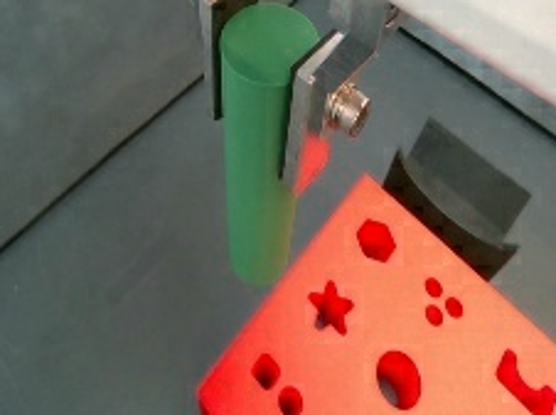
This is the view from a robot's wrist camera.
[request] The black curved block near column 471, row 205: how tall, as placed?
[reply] about 6.5 cm
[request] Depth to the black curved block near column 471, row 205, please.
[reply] about 42.5 cm
